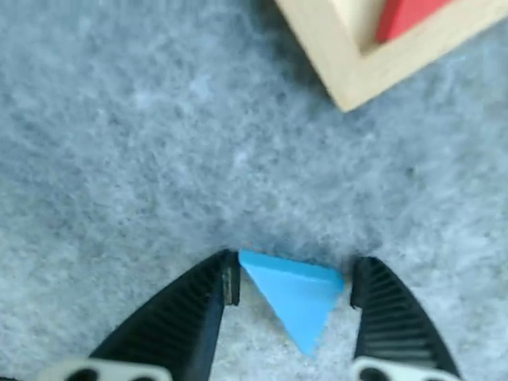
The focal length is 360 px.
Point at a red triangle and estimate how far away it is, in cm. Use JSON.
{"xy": [401, 15], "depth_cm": 7.7}
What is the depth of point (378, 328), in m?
0.087
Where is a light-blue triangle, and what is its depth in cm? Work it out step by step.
Position in the image: (302, 291)
Opposite edges: (272, 305), (326, 268)
Apparent size = √((326 − 272)² + (305 − 268)²) = 65 px
Physical size ≈ 2.1 cm
Distance = focal length × physical size / apparent size = 360 × 2.1 / 65 = 11.6 cm
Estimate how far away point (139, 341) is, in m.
0.082
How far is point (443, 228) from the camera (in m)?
0.110
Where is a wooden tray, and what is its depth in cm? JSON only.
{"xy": [357, 67], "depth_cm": 8.2}
